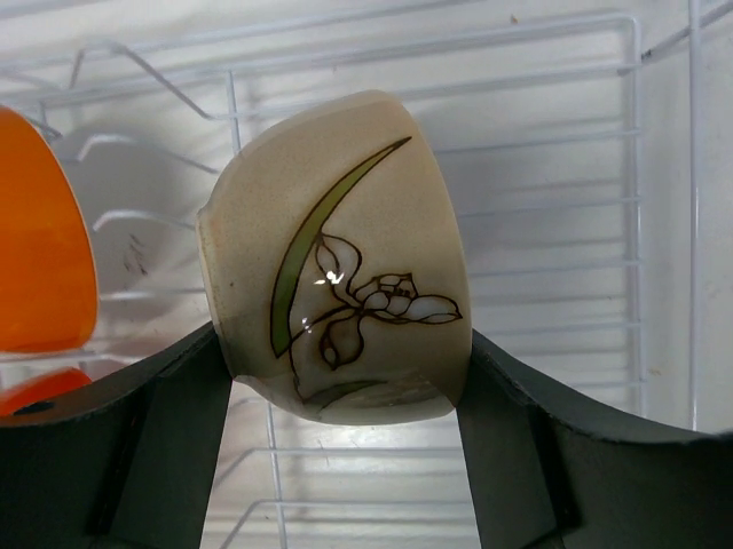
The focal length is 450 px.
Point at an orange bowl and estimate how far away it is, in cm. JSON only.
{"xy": [47, 273], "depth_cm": 17.9}
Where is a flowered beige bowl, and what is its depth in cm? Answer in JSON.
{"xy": [329, 240], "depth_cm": 11.0}
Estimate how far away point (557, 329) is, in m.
0.235
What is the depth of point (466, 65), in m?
0.225
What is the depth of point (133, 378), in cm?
9.3
